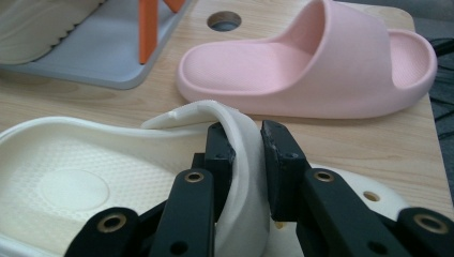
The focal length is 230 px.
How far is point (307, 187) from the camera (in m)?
0.069
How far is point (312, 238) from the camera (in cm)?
6.7
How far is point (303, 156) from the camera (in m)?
0.076
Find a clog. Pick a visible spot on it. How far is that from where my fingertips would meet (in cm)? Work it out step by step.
Where the fingertips would meet: at (244, 141), depth ~ 11.2 cm
Clog: at (343, 69), depth ~ 19.6 cm
Forward = object depth - fingertip depth = 19.6 - 11.2 = 8.4 cm
Right of the fingertips ~ 9.0 cm
Down from the fingertips ~ -5.7 cm
Distance = sqrt(forward**2 + right**2 + down**2) = sqrt(8.4**2 + 9.0**2 + (-5.7)**2) = 13.6 cm
